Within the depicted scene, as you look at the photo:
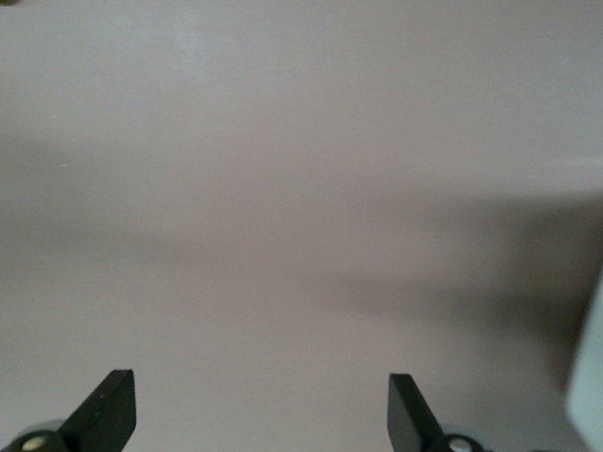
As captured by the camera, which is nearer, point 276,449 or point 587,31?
point 587,31

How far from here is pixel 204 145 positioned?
1.336 ft

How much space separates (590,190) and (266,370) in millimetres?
353

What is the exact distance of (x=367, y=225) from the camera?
40.9 cm

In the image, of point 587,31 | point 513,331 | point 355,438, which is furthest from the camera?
point 355,438

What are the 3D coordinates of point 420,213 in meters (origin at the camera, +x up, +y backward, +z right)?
(0.012, -0.400, 0.110)

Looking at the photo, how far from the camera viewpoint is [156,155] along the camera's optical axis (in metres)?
0.415

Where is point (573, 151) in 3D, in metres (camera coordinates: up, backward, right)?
(0.064, -0.372, 0.234)

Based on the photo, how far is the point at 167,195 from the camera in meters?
0.424

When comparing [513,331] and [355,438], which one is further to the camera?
[355,438]

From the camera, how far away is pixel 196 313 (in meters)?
0.453

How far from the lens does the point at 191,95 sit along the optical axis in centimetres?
39.7

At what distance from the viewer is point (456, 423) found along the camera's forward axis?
0.451m

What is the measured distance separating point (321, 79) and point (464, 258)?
8.31 inches

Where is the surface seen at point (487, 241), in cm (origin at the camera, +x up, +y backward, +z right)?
(-1.4, -39.9, 17.2)

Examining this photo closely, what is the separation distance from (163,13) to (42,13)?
118 mm

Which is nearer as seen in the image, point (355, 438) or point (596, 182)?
point (596, 182)

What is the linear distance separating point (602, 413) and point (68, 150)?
0.536 meters

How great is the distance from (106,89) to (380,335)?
0.359 metres

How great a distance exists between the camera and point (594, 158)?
0.372m

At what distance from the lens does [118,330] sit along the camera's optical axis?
0.469 metres

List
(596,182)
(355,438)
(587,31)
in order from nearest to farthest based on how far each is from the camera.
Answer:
(587,31)
(596,182)
(355,438)

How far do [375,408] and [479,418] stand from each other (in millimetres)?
107
